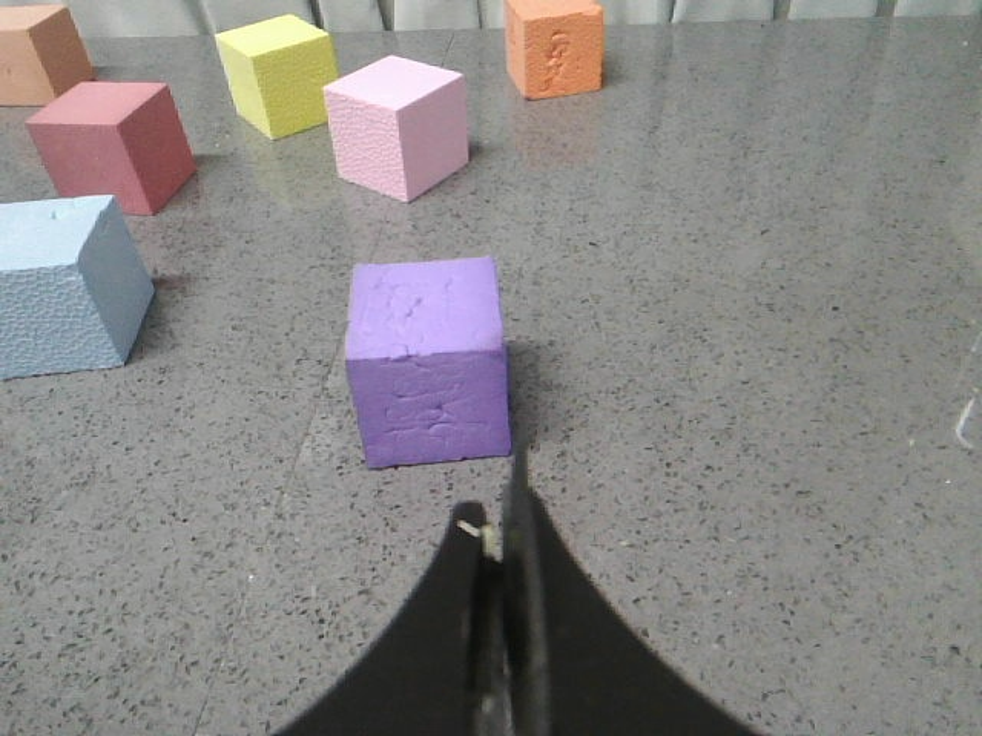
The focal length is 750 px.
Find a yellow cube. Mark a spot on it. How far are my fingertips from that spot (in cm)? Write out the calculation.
Where the fingertips would meet: pixel (505, 557), depth: about 11.7 cm
Yellow cube: pixel (278, 60), depth: about 51.4 cm
Forward = object depth - fingertip depth = 51.4 - 11.7 = 39.7 cm
Right of the fingertips: about -14.3 cm
Down from the fingertips: about -22.8 cm
Total distance = sqrt(forward^2 + right^2 + down^2) = sqrt(39.7^2 + (-14.3)^2 + (-22.8)^2) = 48.0 cm
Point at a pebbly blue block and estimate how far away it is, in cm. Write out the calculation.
Location: (77, 287)
Edge pixels: (76, 198), (76, 370)
Apparent size = 370 - 198 = 172 px
Physical size: about 8.2 cm
Depth = focal length * physical size / apparent size = 750 * 8.2 / 172 = 35.8 cm
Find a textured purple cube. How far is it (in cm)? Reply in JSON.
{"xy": [424, 351], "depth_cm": 26.9}
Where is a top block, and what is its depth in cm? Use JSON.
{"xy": [554, 37], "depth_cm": 54.2}
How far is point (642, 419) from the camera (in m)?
0.317
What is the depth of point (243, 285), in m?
0.408
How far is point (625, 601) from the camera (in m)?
0.256
